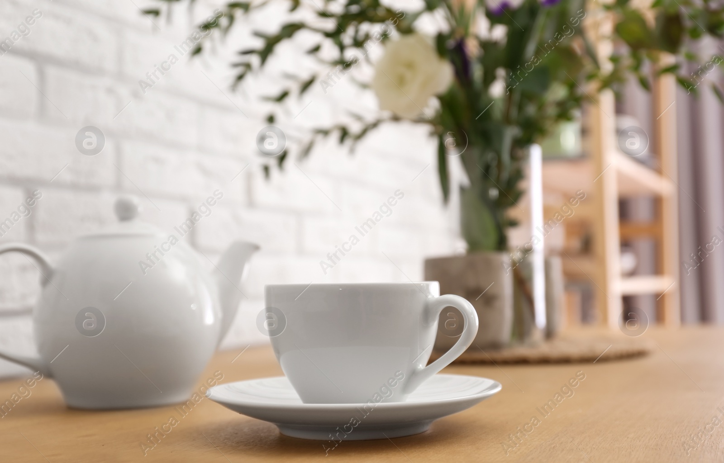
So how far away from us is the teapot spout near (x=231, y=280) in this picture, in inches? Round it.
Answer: 30 in
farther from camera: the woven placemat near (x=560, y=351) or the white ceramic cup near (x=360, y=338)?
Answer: The woven placemat
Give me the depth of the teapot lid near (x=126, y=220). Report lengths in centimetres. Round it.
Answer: 73 cm
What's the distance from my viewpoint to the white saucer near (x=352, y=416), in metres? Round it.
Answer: 0.56 m
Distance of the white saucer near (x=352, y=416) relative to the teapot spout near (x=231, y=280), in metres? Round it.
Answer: 0.23 m
